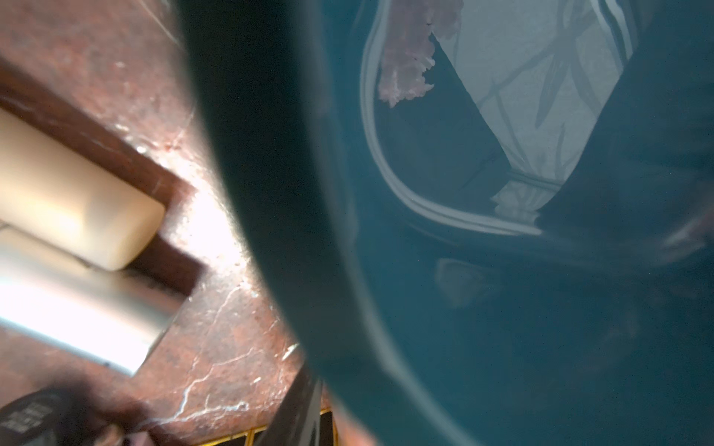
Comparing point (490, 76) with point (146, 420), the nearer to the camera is point (490, 76).
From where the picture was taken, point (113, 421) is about ten centimetres away.
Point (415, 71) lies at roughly seven centimetres from the camera.
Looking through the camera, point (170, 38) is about six centimetres away.
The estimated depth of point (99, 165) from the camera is seven centimetres.
